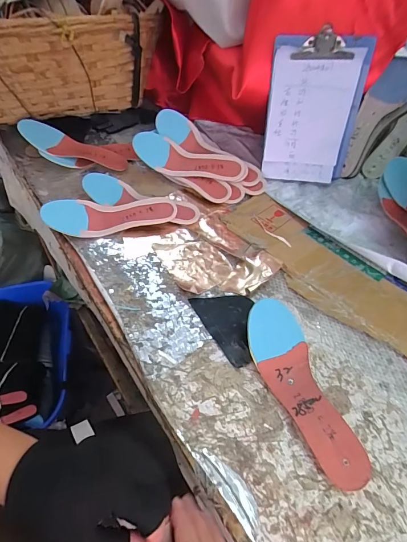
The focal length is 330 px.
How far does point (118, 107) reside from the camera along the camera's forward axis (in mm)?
689

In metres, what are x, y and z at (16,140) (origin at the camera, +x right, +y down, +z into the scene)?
(-0.416, -0.291, 0.734)

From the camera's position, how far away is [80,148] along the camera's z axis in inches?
25.39

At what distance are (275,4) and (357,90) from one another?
0.575 ft

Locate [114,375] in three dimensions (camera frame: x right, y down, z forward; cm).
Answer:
(-26.2, 30.7, 97.1)

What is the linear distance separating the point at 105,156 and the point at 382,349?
57.4 cm

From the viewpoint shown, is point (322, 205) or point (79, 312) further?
point (79, 312)

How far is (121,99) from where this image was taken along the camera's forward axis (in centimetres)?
66.6

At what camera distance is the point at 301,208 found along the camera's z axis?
550 millimetres

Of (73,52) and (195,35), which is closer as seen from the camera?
(73,52)

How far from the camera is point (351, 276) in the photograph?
473 millimetres

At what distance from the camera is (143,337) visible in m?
0.411

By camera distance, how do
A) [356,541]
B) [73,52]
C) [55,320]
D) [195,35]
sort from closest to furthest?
[356,541] < [73,52] < [195,35] < [55,320]

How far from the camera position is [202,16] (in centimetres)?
57.7

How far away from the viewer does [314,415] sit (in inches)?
13.55

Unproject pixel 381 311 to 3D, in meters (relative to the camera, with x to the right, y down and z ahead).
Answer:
(0.236, 0.053, 0.438)

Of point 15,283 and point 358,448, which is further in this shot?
point 15,283

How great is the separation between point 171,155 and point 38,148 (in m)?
0.249

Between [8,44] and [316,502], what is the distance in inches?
29.95

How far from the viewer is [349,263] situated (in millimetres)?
492

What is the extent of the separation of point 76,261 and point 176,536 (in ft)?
1.188

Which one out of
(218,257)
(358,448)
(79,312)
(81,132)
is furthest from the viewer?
(79,312)

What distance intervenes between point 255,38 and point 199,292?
39.8cm
